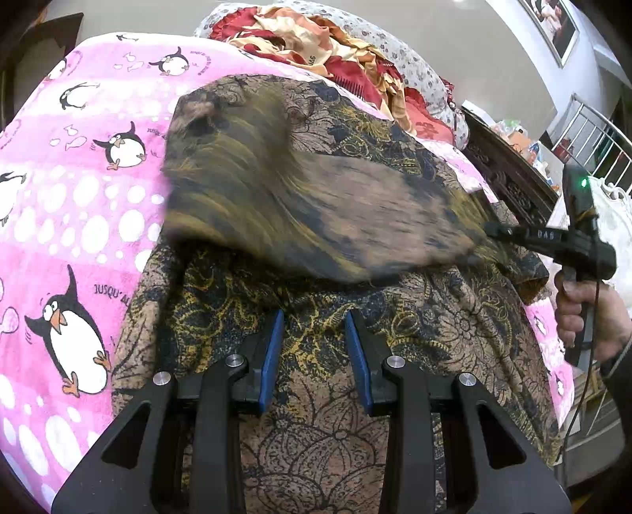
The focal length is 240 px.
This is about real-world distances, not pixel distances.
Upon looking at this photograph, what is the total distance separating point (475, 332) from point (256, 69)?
0.35 metres

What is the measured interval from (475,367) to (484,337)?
4.7 cm

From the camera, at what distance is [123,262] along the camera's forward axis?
0.09 metres

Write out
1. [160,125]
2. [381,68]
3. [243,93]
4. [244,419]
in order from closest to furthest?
[244,419]
[160,125]
[243,93]
[381,68]

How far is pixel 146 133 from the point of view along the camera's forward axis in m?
0.14

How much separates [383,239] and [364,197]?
4.1 cm

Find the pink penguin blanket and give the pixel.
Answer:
[79, 189]

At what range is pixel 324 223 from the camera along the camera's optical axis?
15.3 centimetres

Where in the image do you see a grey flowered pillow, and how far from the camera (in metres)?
(418, 67), 0.738 metres

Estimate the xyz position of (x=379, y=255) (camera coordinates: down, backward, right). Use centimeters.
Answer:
(-0.3, -16.1, 4.5)

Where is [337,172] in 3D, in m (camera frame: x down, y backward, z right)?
(-0.073, -0.195, 0.020)

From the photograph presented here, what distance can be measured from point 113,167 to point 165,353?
0.431 feet

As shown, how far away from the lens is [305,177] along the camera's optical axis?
0.17 metres

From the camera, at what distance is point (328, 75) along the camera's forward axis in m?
0.41

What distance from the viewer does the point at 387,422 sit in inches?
3.96

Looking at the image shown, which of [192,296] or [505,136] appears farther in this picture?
[505,136]

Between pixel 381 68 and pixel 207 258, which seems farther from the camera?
pixel 381 68

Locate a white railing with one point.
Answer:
(592, 135)

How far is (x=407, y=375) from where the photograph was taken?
0.227 ft

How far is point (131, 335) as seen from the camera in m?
0.07
